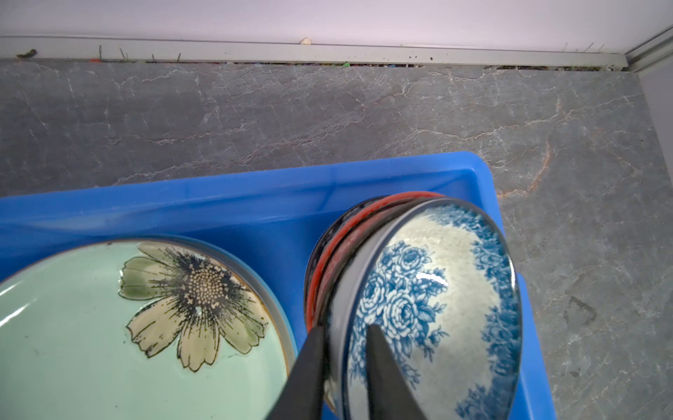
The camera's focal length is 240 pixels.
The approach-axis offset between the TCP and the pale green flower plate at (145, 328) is 46 mm.
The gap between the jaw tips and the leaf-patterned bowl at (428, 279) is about 78 mm.
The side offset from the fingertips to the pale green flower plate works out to 128 mm to the left.
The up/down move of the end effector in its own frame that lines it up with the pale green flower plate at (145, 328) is 50 mm down.
